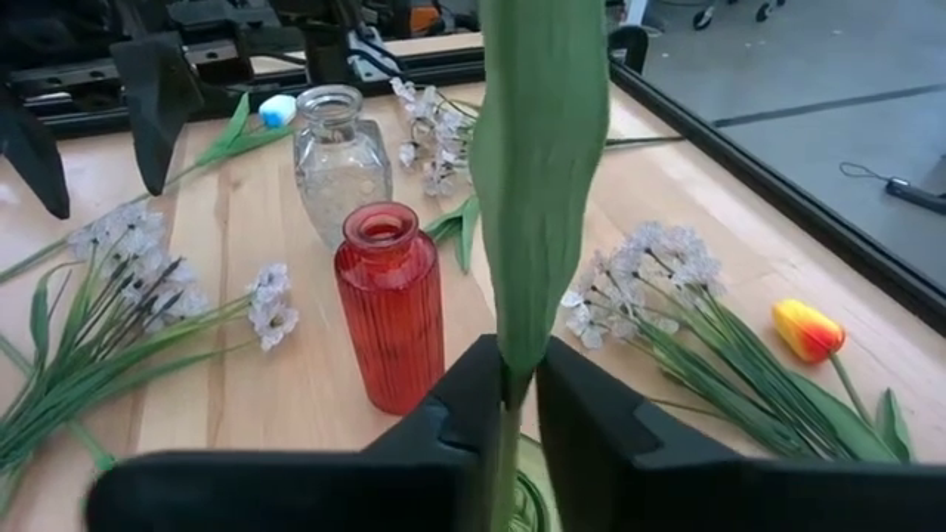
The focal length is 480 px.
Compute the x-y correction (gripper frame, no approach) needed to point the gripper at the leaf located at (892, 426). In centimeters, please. Right 23.3 cm, down 12.9 cm.
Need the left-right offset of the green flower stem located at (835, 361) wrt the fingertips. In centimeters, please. Right 22.1 cm.
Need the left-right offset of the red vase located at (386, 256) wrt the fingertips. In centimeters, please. Left 5.2 cm.
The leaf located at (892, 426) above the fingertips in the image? No.
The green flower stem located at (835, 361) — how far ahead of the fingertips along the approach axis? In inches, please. 6.7 in.
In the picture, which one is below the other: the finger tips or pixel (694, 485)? Pixel (694, 485).
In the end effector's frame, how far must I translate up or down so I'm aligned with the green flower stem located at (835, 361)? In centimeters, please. Down 10.8 cm.
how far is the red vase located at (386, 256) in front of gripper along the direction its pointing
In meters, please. 0.112 m.
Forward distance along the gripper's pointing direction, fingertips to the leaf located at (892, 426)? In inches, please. 5.2 in.
